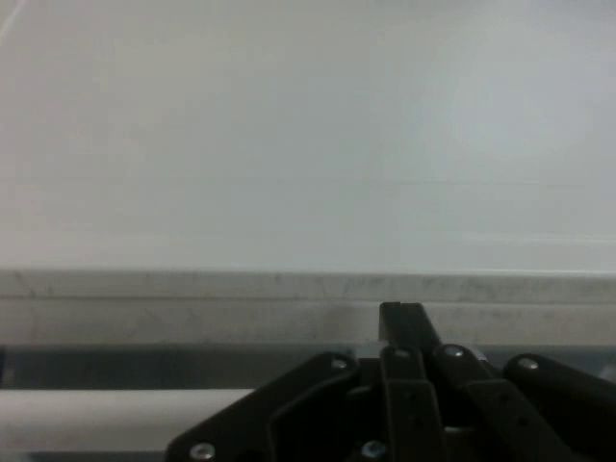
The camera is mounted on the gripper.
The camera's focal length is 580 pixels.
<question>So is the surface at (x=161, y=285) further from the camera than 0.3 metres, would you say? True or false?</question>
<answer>false</answer>
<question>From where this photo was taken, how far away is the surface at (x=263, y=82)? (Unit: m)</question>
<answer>Looks like 0.316 metres.</answer>
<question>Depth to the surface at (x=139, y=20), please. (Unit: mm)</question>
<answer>I'd estimate 353 millimetres.</answer>
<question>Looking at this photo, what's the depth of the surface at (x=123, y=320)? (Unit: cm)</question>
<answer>The camera is 22.8 centimetres from the surface at (x=123, y=320).</answer>
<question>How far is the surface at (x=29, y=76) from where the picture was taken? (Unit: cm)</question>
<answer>Depth: 30.3 centimetres.</answer>
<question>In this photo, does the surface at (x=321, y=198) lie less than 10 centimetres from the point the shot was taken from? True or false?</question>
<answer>false</answer>
